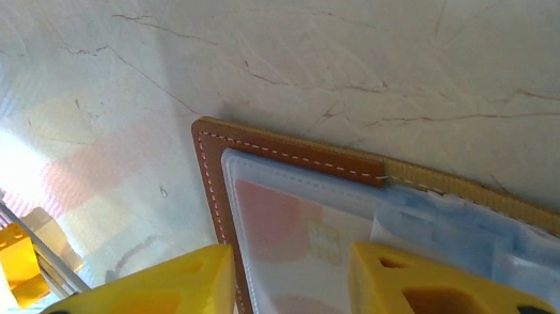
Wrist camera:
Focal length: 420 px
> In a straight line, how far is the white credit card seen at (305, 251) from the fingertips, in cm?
1.6 cm.
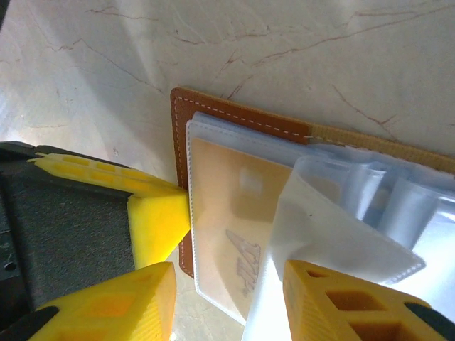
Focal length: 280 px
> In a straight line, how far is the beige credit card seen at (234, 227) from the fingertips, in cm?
1.9 cm.
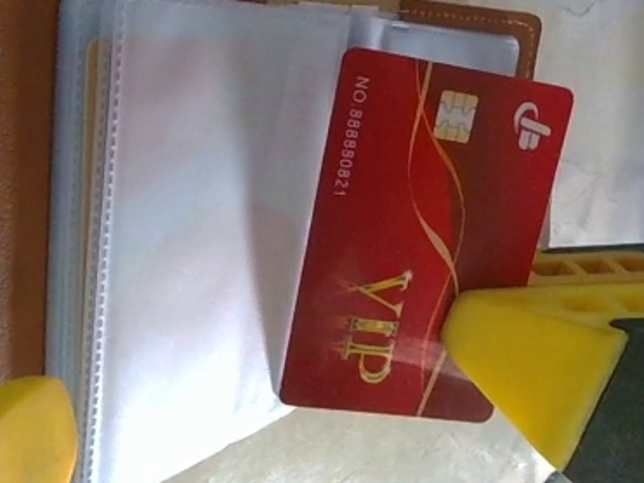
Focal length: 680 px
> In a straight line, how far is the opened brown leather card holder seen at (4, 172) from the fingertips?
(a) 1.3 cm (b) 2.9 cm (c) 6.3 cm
c
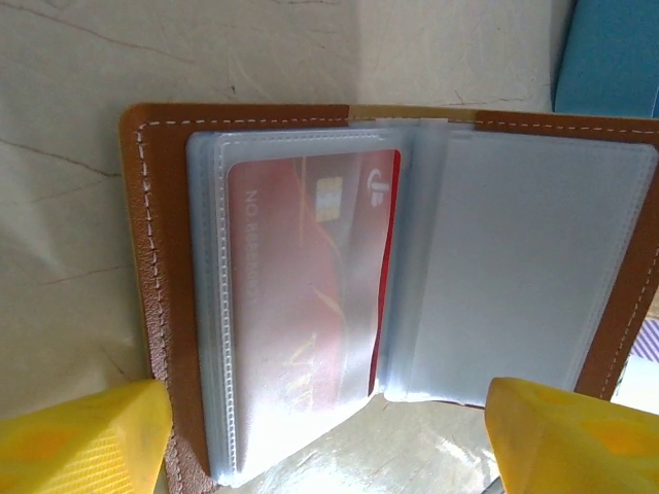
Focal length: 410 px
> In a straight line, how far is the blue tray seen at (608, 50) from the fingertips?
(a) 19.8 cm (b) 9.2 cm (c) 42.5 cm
a
